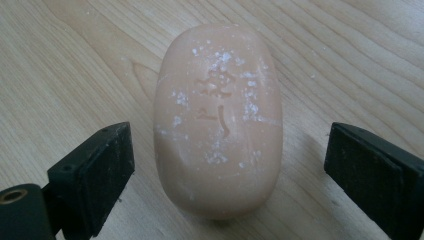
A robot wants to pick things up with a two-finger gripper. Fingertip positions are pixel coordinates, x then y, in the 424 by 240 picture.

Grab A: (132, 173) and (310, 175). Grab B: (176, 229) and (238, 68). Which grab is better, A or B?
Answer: A

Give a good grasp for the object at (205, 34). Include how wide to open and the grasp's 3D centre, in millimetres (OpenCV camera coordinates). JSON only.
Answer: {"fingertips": [[141, 122], [301, 117]], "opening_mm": 79, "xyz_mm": [4, 0, 108]}

